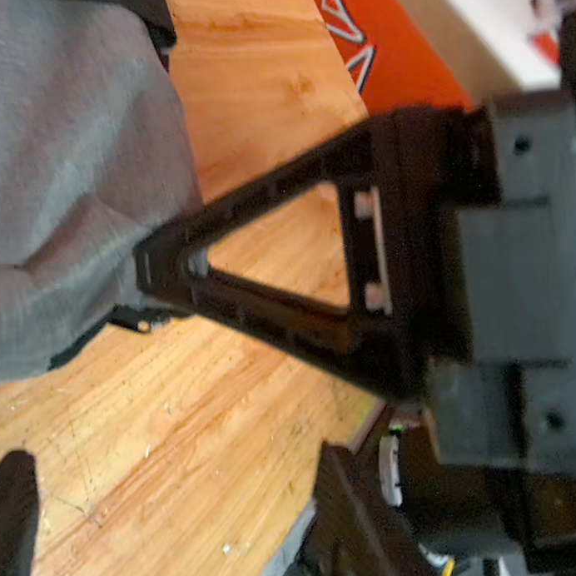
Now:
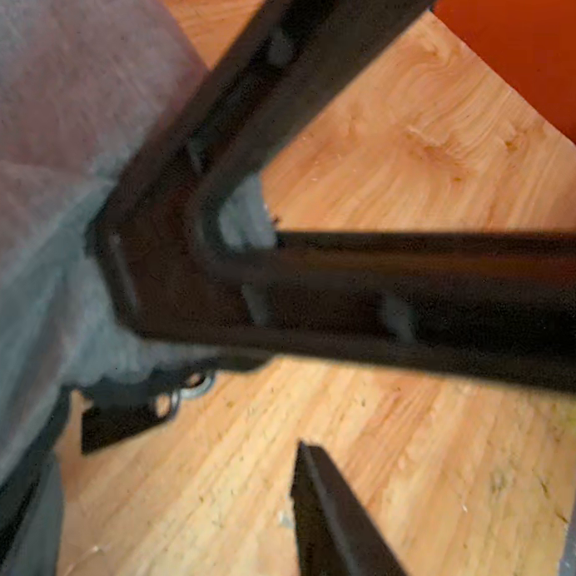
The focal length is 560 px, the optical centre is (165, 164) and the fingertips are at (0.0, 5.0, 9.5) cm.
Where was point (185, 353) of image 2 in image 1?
[160, 304]
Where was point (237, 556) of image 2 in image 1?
[136, 419]
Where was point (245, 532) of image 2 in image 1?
[144, 408]
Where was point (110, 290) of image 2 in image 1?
[137, 272]
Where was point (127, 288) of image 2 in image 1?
[147, 274]
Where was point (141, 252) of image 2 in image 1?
[156, 263]
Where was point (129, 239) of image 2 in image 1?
[152, 257]
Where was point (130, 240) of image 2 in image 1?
[152, 258]
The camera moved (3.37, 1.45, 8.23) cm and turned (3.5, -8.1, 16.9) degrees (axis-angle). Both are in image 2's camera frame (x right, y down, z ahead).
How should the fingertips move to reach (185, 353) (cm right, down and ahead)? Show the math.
Match in image 1: (160, 304)
Lens distortion: small
Corrected for the turn = (160, 304) rotated by (-3.5, 8.1, -16.9) degrees = (287, 326)
Shift in x = 287 - 185 = 102 px
Pixels from centre = 287 - 165 = 122 px
Depth = (focal length * move right - pixels from centre * move ahead) / shift = (560 * 3.37 - 122 * 8.23) / 102 = (1887.2 - 1004.06) / 102 = 883.14 / 102 = 8.7 cm
Right of the camera = (x - centre x) * depth / focal length = (185 - 165) * 8.7 / 560 = 0.3 cm
Down from the camera = (y - centre y) * depth / focal length = (353 - 164) * 8.7 / 560 = 2.9 cm
Offset = (right, down, depth) - fingertips = (0.3, 2.9, 8.7) - (0.0, 5.0, 9.5) = (0.3, -2.1, -0.8) cm
Between the fingers? no
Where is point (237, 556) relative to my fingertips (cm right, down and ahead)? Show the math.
Match in image 1: (136, 419)
Lens distortion: small
Corrected for the turn = (136, 419) rotated by (-3.5, 8.1, -16.9) degrees = (299, 450)
Shift in y = 450 - 556 = -106 px
Pixels from centre = 450 - 164 = 286 px
Depth = (focal length * move down - pixels from centre * move ahead) / shift = (560 * 1.45 - 286 * 8.23) / (-106) = (812 - 2353.78) / (-106) = -1541.78 / (-106) = 14.5 cm
Right of the camera: about 1.9 cm
Down from the camera: about 9.5 cm
Offset = (right, down, depth) - fingertips = (1.9, 9.5, 14.5) - (0.0, 5.0, 9.5) = (1.9, 4.5, 5.0) cm
Between the fingers? no
